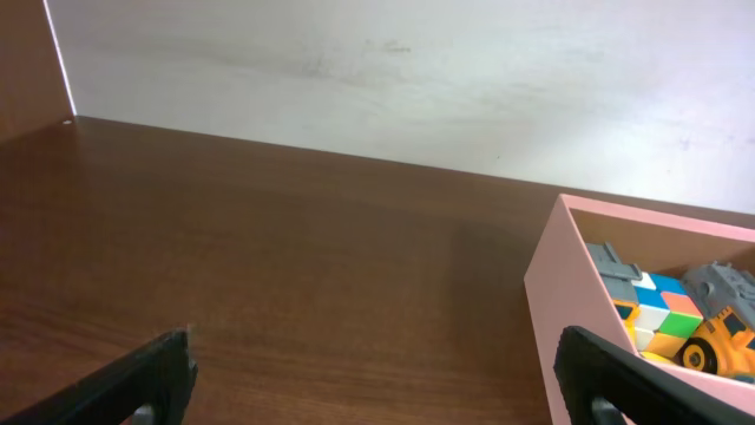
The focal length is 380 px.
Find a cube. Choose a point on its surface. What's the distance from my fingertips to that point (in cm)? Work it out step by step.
Where the fingertips would meet: pixel (374, 349), depth ≈ 9.5 cm
Cube: pixel (654, 308), depth ≈ 30.5 cm
Ahead = object depth − fingertip depth = 30.5 − 9.5 = 21.0 cm
Right of the fingertips ≈ 22.2 cm
Down from the fingertips ≈ 4.3 cm
Total distance = √(ahead² + right² + down²) = √(21.0² + 22.2² + 4.3²) = 30.9 cm
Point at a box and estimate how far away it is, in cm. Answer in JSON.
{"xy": [669, 242], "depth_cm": 34.5}
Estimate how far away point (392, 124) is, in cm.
59.5
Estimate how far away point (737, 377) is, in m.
0.261
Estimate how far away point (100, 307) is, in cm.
30.4
